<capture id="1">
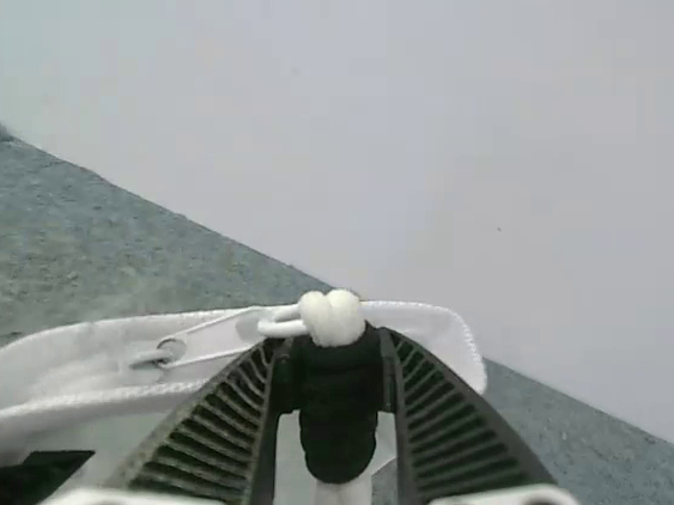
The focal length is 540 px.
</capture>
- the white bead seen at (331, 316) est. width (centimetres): 1.4
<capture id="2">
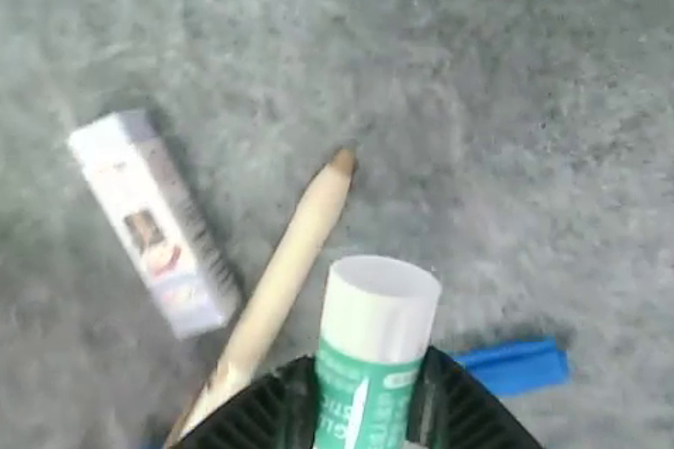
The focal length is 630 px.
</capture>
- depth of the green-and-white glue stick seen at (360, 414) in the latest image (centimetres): 12.4
